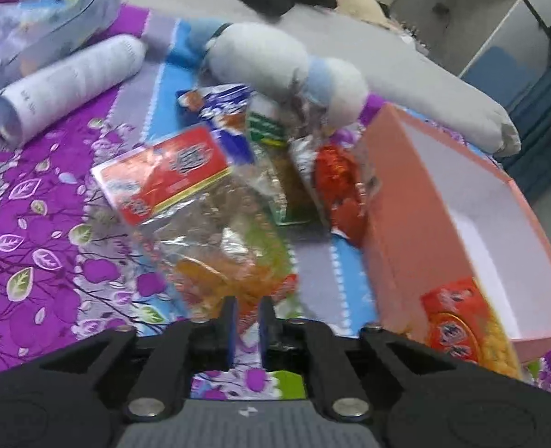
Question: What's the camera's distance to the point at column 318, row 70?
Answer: The point at column 318, row 70 appears at a camera distance of 17.0 in.

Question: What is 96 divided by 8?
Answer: 96 divided by 8 is 12.

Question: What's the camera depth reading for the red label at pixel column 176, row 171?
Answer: Judging by eye, the red label at pixel column 176, row 171 is 10.1 in from the camera.

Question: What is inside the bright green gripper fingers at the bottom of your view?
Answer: The gripper fingers are black, not green.

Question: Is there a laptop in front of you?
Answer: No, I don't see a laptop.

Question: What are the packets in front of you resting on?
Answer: They are lying on a colourful patterned cloth with a floral print.

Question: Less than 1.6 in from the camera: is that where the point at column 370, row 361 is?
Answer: nope

